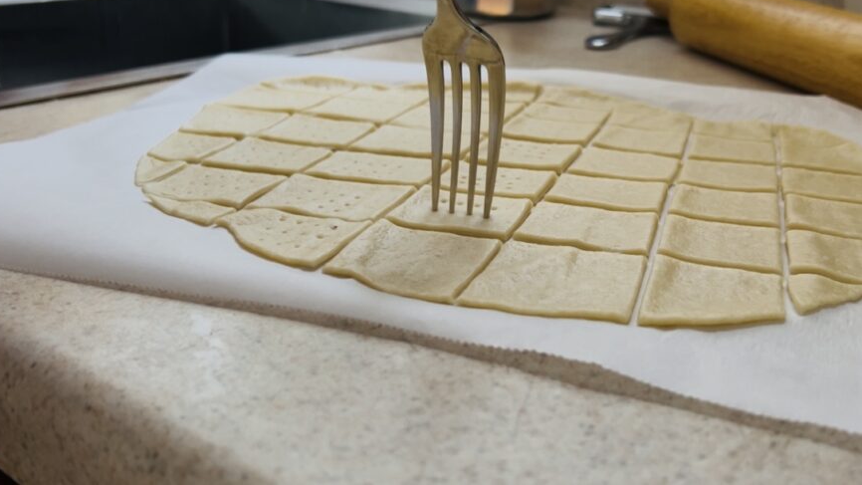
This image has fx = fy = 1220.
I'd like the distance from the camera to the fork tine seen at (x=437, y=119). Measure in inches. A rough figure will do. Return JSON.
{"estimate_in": 15}
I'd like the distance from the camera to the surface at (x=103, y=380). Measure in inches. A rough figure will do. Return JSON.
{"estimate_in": 12}
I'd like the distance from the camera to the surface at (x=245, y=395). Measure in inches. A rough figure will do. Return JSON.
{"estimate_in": 12}
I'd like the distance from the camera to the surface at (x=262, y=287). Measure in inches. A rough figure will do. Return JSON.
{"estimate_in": 14}
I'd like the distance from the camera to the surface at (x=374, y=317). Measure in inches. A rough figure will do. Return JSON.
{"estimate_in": 13}
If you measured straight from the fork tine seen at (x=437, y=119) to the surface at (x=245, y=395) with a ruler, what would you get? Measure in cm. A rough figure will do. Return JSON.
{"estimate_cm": 12}
